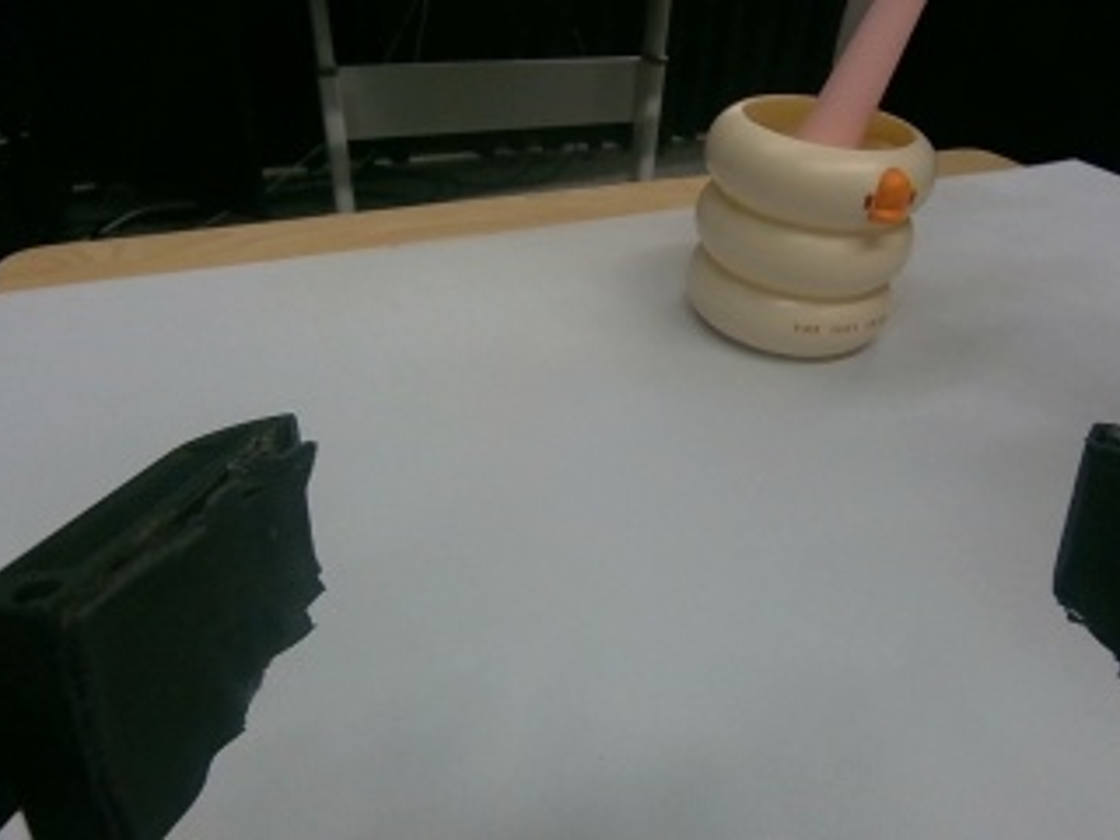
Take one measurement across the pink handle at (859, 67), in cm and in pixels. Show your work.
Actual size ≈ 2.5 cm
Edges: (838, 56), (888, 82)
Size in the image = √((888 − 838)² + (82 − 56)²) = 56 px
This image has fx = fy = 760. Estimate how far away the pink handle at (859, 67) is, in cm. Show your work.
Depth = focal length × actual size / size in the image = 760 × 2.5 / 56 = 33.9 cm
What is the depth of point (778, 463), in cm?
30.1
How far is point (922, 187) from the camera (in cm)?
32.0
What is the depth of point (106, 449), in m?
0.276
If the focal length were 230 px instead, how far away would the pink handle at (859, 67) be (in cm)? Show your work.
Depth = focal length × actual size / size in the image = 230 × 2.5 / 56 = 10.3 cm
